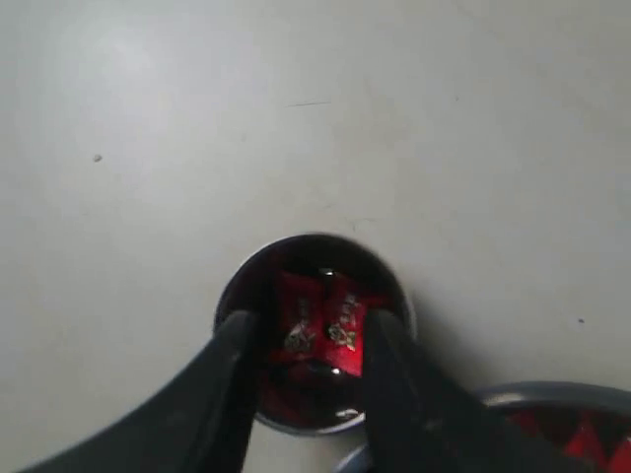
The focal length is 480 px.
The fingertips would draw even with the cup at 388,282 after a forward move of 4.5 cm.
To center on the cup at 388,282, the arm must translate right.
